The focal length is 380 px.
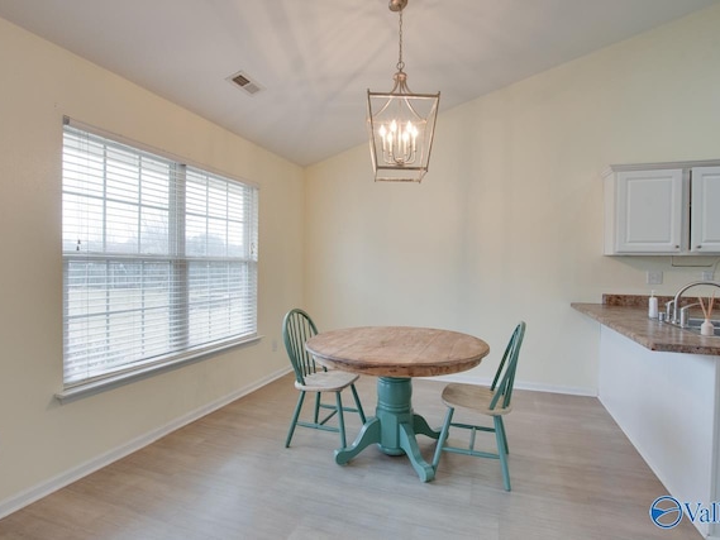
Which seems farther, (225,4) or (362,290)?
(362,290)

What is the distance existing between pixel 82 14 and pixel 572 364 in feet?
14.4

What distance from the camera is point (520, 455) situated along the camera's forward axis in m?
2.40

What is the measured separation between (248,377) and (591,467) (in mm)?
2812

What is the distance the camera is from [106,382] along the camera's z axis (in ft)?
7.46

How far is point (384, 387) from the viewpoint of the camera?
235cm

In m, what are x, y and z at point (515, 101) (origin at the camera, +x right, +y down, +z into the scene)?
(1.54, -1.66, 3.69)

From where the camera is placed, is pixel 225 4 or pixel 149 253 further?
pixel 149 253

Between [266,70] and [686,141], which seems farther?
[686,141]

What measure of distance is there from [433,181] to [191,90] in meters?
2.38

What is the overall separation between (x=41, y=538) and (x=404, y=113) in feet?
12.5

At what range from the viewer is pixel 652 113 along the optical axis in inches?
129

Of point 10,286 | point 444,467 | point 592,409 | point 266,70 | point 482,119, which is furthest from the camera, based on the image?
point 482,119

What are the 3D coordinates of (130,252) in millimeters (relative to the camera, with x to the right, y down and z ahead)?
(-1487, -114, 2482)

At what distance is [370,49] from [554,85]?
6.49ft

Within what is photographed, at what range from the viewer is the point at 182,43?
7.35 feet

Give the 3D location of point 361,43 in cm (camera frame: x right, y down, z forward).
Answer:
(1, -159, 265)

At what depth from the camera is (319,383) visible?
8.10ft

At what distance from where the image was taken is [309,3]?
2.21 metres

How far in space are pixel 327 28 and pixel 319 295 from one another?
110 inches

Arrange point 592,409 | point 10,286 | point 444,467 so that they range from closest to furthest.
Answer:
1. point 10,286
2. point 444,467
3. point 592,409

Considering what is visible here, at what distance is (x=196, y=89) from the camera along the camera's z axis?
2.64 meters

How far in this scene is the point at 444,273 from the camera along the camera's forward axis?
3.96 meters
